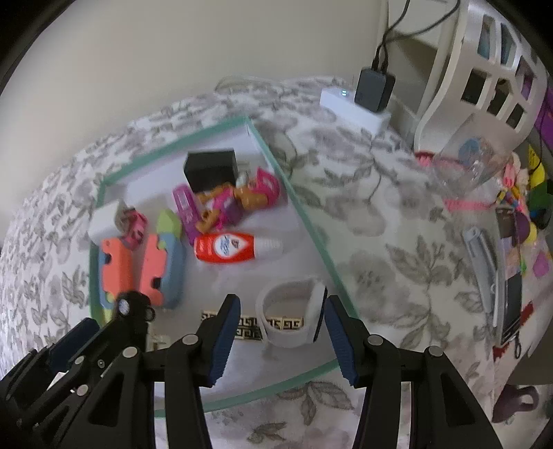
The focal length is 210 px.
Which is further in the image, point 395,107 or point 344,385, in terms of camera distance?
point 395,107

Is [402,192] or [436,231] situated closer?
[436,231]

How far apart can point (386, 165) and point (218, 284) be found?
245mm

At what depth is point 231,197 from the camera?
184 millimetres

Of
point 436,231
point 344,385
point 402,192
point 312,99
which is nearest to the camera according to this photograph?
point 344,385

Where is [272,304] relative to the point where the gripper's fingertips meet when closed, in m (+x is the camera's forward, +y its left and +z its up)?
(0.039, 0.007, -0.013)

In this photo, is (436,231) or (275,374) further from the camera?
(436,231)

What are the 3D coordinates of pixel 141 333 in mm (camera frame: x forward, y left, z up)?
(127, 106, -69)

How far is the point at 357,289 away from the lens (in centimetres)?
17.6

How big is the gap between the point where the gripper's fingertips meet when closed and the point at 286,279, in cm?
2.9

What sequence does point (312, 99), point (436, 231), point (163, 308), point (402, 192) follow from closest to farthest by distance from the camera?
point (163, 308), point (436, 231), point (402, 192), point (312, 99)

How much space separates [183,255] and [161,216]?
0.180 feet

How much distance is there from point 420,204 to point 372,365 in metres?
0.223

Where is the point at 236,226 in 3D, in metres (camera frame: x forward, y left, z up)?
(0.202, 0.043, 0.016)

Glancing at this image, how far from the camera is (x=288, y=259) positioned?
0.614 ft

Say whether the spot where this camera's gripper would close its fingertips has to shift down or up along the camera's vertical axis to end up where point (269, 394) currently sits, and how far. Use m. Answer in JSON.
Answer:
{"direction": "down", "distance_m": 0.067}

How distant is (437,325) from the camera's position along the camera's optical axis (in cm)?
15.4

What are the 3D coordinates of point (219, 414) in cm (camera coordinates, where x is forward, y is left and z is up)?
(13.2, 5.2, -14.6)

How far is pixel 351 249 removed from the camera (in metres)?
0.192

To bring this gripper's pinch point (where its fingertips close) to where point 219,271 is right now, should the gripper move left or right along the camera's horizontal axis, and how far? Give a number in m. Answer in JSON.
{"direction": "left", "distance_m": 0.055}

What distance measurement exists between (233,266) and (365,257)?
121mm

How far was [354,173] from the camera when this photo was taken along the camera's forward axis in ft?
0.766

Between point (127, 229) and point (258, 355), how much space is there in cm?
18.3

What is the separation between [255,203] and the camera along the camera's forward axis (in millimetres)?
184

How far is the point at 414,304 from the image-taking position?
0.544 feet

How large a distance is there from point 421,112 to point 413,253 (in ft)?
0.948

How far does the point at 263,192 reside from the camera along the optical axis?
18.4cm
